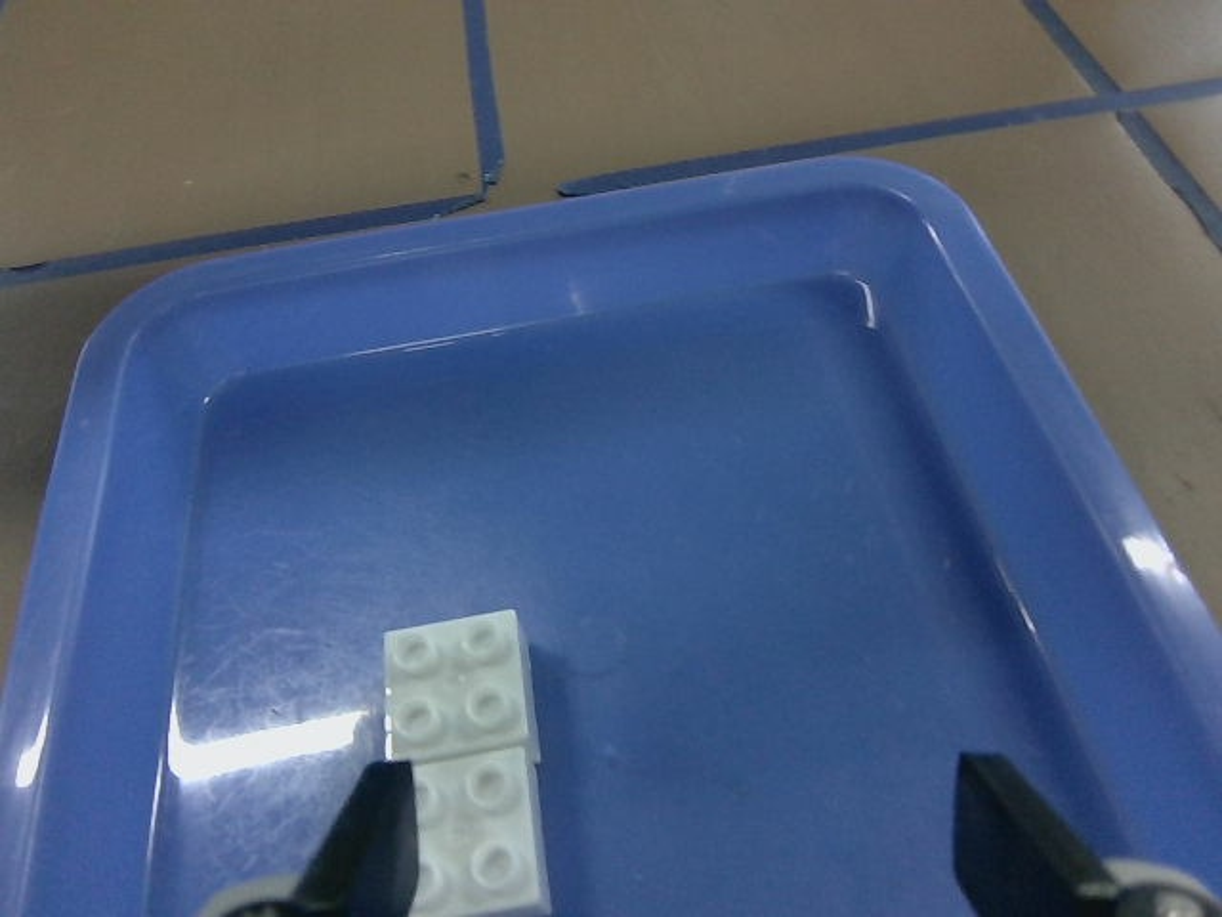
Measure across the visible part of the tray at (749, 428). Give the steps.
Real span ≈ 26.7 cm
Edges: (40, 539), (1162, 536)
Span in the image = √((1162 - 40)² + (539 - 536)²) = 1122 px
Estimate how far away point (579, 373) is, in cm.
28.0
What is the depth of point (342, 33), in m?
0.41
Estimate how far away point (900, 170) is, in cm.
27.7
